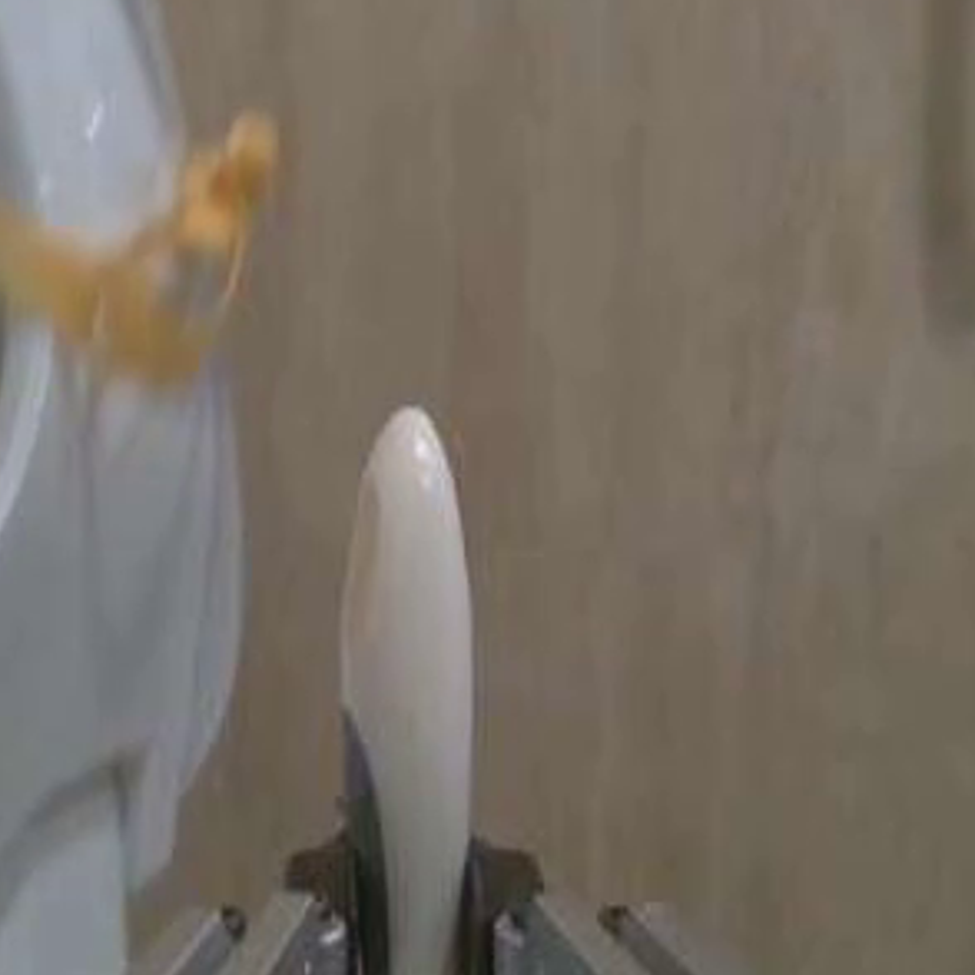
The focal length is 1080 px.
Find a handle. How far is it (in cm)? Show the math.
Position in the image: (402, 701)
Opposite edges: (343, 706), (472, 706)
Apparent size = 472 - 343 = 129 px
True size ≈ 2.3 cm
Depth = focal length * true size / apparent size = 1080 * 2.3 / 129 = 19.3 cm
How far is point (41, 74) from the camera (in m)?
0.320
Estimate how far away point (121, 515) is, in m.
0.315
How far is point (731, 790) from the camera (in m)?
0.568
